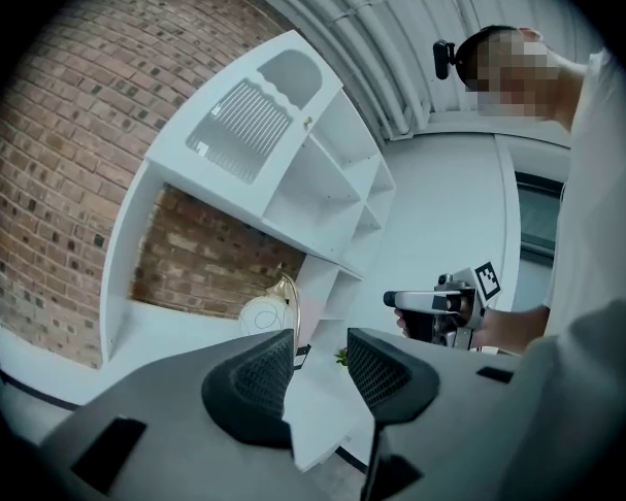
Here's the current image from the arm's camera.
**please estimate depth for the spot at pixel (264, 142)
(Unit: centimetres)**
35.7

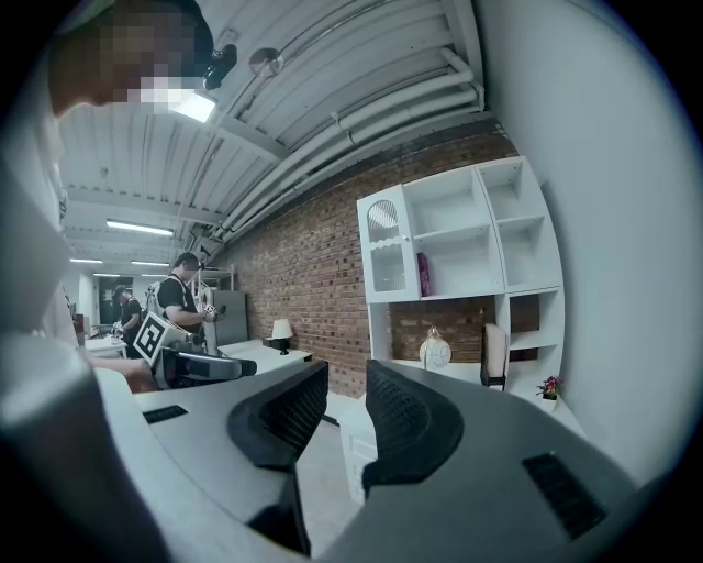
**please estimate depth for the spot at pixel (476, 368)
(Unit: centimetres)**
77.9

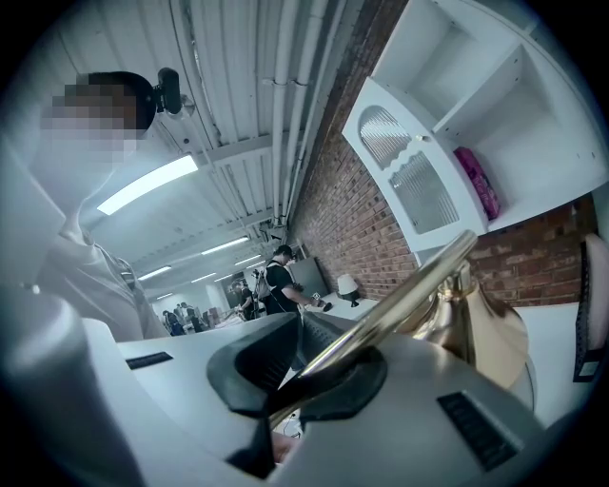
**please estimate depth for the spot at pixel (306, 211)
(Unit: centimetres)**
243.9

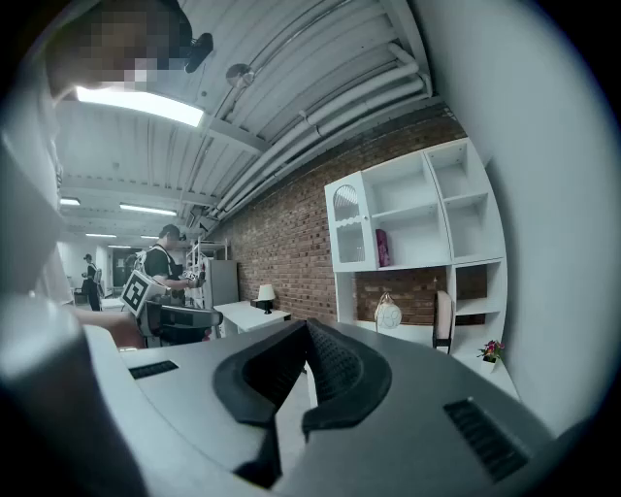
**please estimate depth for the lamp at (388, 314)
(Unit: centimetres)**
60.9

